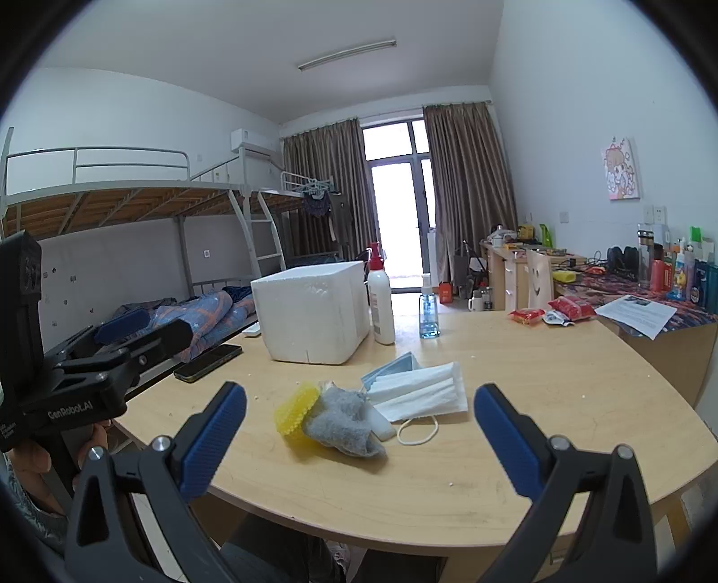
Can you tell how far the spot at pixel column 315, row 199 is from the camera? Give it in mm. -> 2956 mm
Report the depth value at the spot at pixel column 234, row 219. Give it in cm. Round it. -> 309 cm
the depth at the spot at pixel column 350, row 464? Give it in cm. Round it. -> 25 cm
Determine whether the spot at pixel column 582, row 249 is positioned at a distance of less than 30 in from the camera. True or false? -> false
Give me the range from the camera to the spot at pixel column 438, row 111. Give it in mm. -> 3020 mm
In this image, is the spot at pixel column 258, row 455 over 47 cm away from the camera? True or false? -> false
